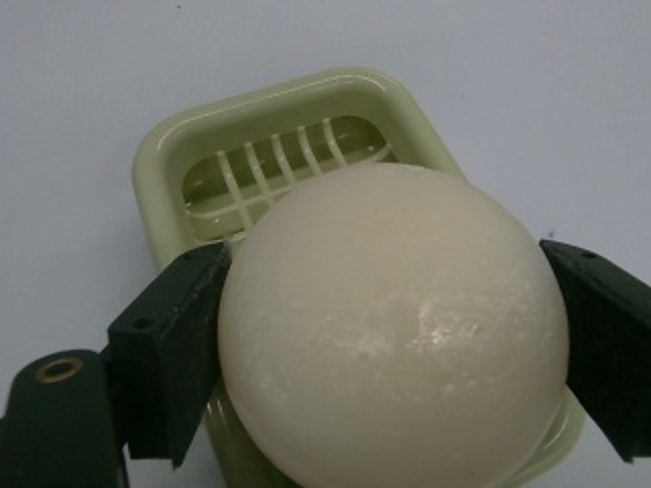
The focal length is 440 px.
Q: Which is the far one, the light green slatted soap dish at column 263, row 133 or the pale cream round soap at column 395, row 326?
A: The light green slatted soap dish
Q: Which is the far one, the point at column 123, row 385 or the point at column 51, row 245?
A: The point at column 51, row 245
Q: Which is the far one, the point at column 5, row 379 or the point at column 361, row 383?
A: The point at column 5, row 379
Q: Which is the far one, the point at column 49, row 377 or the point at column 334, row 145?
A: The point at column 334, row 145
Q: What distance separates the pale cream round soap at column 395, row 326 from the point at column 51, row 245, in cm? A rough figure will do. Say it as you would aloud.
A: Twelve centimetres
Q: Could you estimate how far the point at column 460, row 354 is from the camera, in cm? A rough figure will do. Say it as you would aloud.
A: Seven centimetres
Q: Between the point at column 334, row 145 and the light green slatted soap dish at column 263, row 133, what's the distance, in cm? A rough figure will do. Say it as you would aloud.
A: Two centimetres
